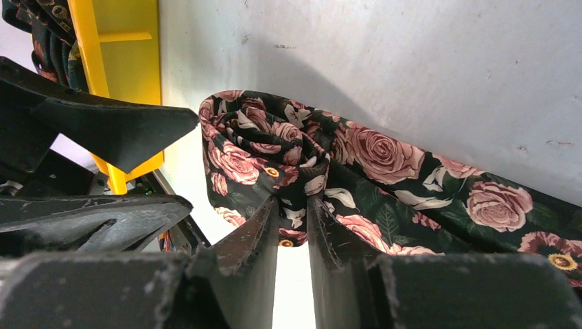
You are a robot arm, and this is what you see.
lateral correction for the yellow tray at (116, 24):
left
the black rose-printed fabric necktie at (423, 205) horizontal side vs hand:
right
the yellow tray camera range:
8.6 inches
